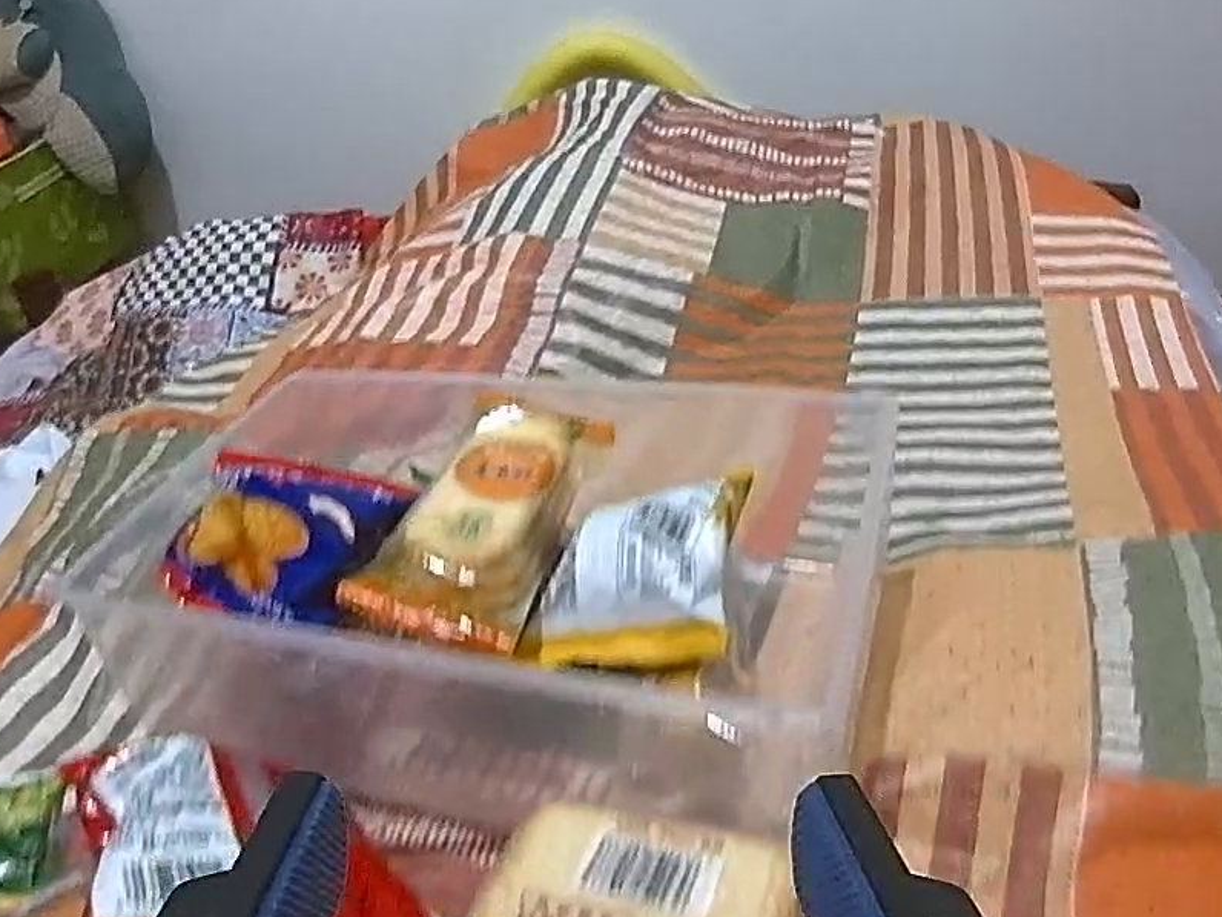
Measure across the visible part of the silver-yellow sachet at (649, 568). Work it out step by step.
Real span ≈ 4.9 cm
Endpoints: (560, 556), (727, 580)
Span in the image = √((727 − 560)² + (580 − 556)²) = 169 px
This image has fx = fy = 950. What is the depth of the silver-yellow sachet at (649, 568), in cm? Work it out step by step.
Distance = focal length × real span / span in the image = 950 × 4.9 / 169 = 27.5 cm
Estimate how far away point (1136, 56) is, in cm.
119.7
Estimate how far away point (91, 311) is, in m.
1.13
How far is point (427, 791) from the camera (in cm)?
27.5
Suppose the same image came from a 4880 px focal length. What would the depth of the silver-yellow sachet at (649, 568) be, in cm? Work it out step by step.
Distance = focal length × real span / span in the image = 4880 × 4.9 / 169 = 141.5 cm
